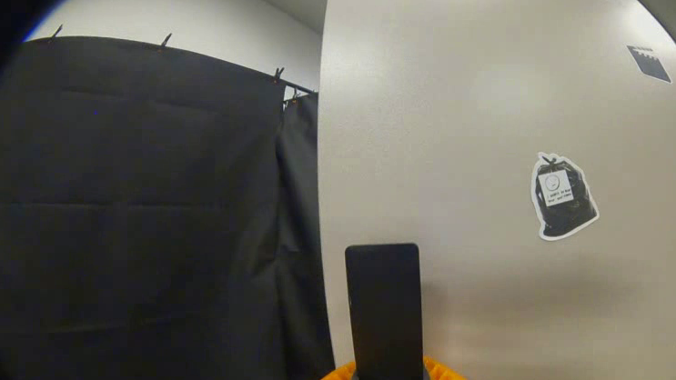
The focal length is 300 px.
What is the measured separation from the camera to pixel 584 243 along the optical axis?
0.436ft

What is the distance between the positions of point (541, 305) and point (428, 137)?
0.153 m

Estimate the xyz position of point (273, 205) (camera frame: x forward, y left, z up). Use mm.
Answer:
(1050, 237, -57)

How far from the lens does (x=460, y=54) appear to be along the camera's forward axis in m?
0.193

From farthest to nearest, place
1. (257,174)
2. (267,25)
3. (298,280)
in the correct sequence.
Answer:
(267,25), (257,174), (298,280)

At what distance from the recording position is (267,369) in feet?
2.778

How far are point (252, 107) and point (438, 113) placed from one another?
1.227 metres

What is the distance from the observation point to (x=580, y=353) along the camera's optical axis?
0.114 m

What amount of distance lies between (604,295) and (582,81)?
176 mm

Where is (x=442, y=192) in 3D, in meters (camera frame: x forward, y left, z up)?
(0.183, -0.068, -0.001)

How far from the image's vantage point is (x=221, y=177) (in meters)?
1.104

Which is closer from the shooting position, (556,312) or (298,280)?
(556,312)

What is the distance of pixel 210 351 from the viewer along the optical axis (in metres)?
0.820

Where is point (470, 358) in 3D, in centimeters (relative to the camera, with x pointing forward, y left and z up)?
(15.6, -8.9, -13.3)

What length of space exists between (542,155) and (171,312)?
1068mm

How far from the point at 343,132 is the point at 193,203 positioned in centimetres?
94.6

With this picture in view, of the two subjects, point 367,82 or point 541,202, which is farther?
point 367,82

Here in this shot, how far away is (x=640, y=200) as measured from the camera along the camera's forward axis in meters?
0.110

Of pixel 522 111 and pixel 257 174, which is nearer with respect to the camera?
pixel 522 111

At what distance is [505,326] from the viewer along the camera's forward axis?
15.0cm

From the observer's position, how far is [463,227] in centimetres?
17.3

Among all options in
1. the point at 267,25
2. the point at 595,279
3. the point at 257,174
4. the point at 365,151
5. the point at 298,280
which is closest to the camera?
the point at 595,279

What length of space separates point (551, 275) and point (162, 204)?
1.095 metres
